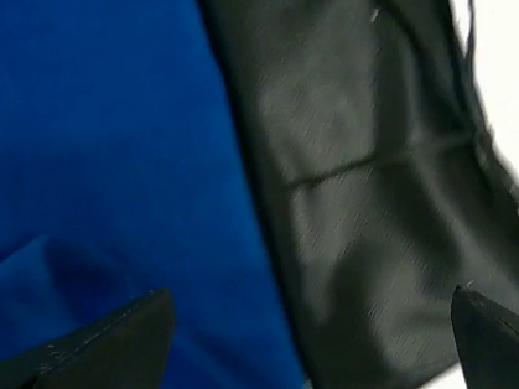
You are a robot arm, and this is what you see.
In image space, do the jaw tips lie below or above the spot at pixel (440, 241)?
below

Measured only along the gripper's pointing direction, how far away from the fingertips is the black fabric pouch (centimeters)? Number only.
7.9

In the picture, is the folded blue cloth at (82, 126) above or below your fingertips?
above

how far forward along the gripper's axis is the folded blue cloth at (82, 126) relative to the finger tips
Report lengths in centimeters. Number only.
8.3

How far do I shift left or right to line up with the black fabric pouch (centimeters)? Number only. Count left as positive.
-2.8

